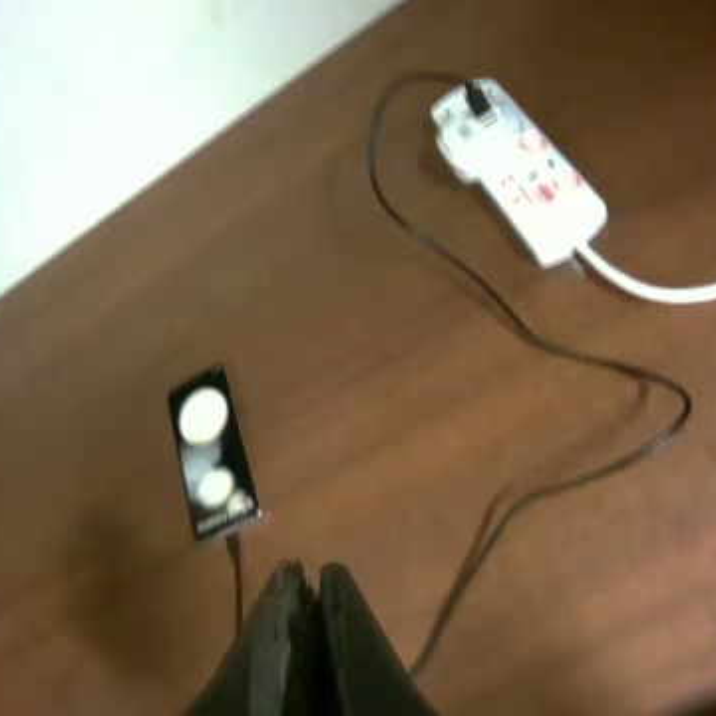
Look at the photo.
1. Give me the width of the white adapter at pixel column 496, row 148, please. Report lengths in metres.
0.068 metres.
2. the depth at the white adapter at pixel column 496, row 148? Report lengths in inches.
21.9 inches.
